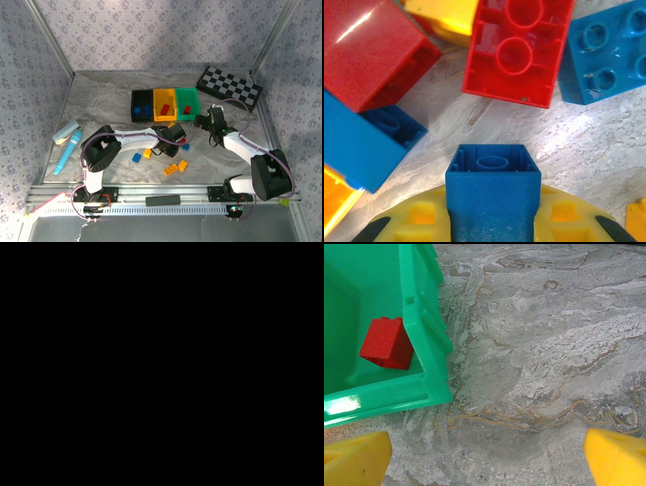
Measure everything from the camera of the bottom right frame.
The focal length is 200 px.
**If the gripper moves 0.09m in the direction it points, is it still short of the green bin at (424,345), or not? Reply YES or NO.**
NO

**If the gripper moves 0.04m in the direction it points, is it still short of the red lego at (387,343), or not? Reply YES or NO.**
YES

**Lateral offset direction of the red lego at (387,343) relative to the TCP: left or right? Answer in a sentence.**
To bring the tool in line with the red lego at (387,343), nudge it left.

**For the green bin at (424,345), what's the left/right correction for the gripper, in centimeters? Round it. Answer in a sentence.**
Laterally, the green bin at (424,345) lies away from the gripper tips by 4cm left.

